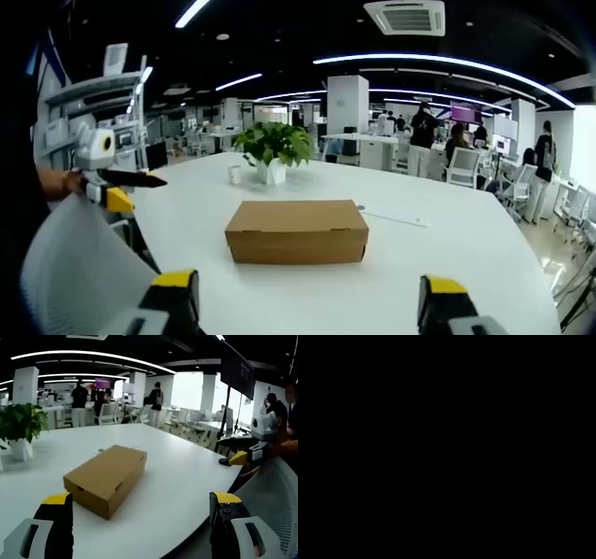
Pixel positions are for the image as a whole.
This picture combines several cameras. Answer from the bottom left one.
Depth of the white round table near (x=179, y=493) from the viewer?
The white round table near (x=179, y=493) is at a depth of 42.7 cm.
how far is it the white round table near (x=179, y=493) to the shut brown cardboard shoe box near (x=107, y=478)
The white round table near (x=179, y=493) and the shut brown cardboard shoe box near (x=107, y=478) are 26.1 cm apart.
is the surface at (x=121, y=399) behind the shut brown cardboard shoe box near (x=107, y=478) depth-wise
Yes
